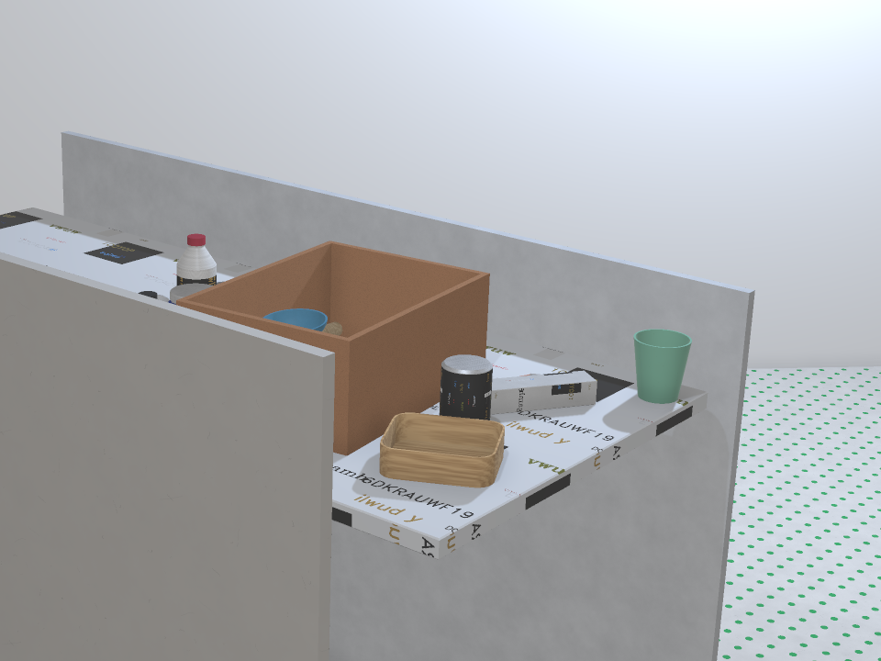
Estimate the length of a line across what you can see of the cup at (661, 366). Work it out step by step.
Real size ≈ 7.4 cm
Edges: (636, 366), (685, 366)
Size in the image = 685 - 636 = 49 px
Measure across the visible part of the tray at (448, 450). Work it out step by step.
Real size ≈ 17.2 cm
Edges: (380, 443), (503, 456)
Size in the image = √((503 - 380)² + (456 - 443)²) = 124 px
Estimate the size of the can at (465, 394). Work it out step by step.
Real size ≈ 9.2 cm
Edges: (464, 417), (467, 354)
Size in the image = √((467 - 464)² + (417 - 354)²) = 63 px
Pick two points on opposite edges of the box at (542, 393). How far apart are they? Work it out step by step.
Real size ≈ 5.2 cm
Edges: (541, 375), (544, 409)
Size in the image = √((544 - 541)² + (409 - 375)²) = 34 px
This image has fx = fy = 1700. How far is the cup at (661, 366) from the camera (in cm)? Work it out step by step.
Distance from the camera = focal length · real size / size in the image = 1700 · 7.4 / 49 = 256.7 cm
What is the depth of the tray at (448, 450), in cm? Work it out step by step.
Distance from the camera = focal length · real size / size in the image = 1700 · 17.2 / 124 = 235.8 cm
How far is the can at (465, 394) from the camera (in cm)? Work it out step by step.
Distance from the camera = focal length · real size / size in the image = 1700 · 9.2 / 63 = 248.3 cm
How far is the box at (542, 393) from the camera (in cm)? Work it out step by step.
Distance from the camera = focal length · real size / size in the image = 1700 · 5.2 / 34 = 260.0 cm
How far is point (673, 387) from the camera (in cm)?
260.8
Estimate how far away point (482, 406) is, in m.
2.425
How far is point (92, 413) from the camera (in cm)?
210.5
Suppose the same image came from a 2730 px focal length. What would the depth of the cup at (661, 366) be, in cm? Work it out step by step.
Distance from the camera = focal length · real size / size in the image = 2730 · 7.4 / 49 = 412.3 cm
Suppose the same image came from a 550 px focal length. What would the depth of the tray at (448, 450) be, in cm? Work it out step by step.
Distance from the camera = focal length · real size / size in the image = 550 · 17.2 / 124 = 76.3 cm
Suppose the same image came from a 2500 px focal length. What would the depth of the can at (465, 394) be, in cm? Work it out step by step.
Distance from the camera = focal length · real size / size in the image = 2500 · 9.2 / 63 = 365.1 cm
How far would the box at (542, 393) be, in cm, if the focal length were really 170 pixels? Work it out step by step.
Distance from the camera = focal length · real size / size in the image = 170 · 5.2 / 34 = 26.0 cm
